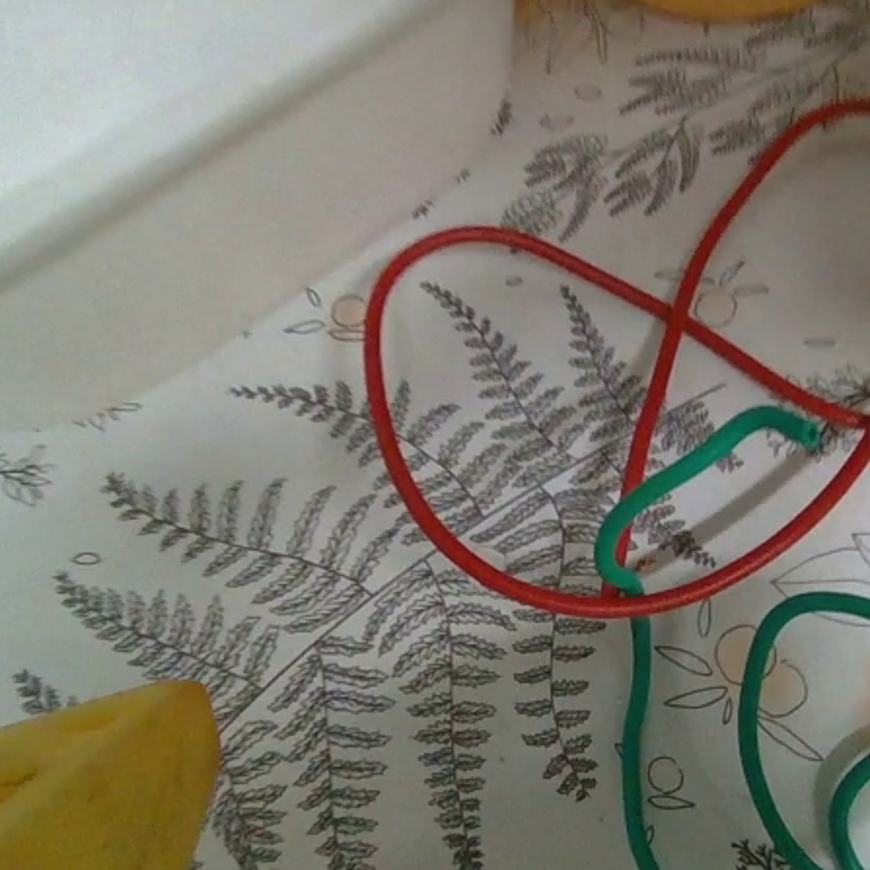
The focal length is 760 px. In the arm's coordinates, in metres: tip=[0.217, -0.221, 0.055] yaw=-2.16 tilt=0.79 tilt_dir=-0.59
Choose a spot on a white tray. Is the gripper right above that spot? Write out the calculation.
White tray: at (148, 146)
Where the gripper would land: (547, 709)
Offset right in the picture ≈ -0.046 m
Offset up in the picture ≈ 0.062 m
Picture right, in the arm's axes = (cos(yaw), sin(yaw)) = (cos(-2.16), sin(-2.16)) = (-0.556, -0.831)
Picture up, in the arm's axes = (-sin(yaw), cos(yaw)) = (0.831, -0.556)
Move = offset right × picture right + offset up × picture up = -0.046 × (-0.556, -0.831) + 0.062 × (0.831, -0.556) = (0.077, 0.004) m
Goal = tip + move = (0.217, -0.221) + (0.077, 0.004) = (0.294, -0.217) m
Distance to move = √(0.077² + 0.004²) = 0.077 m
Lined up (within 0.02 m)? 0.077 ≥ 0.02, so no
